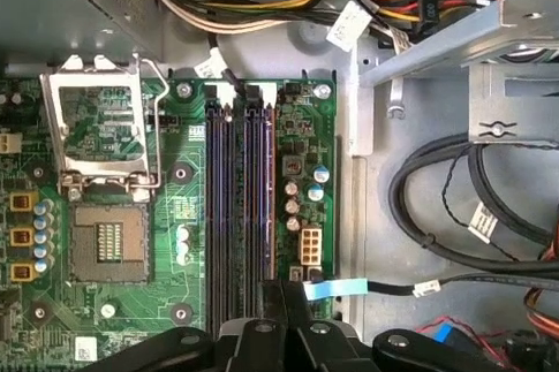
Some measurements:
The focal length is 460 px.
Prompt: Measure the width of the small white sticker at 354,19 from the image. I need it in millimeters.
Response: 13 mm

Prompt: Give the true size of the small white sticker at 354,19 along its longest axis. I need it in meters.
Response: That's around 0.019 m.

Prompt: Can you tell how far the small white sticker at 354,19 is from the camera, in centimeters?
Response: About 20.9 cm.

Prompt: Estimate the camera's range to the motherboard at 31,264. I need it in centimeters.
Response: About 23.3 cm from the camera.

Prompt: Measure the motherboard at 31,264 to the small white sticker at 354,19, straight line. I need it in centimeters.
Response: Roughly 20.2 cm in a straight line.

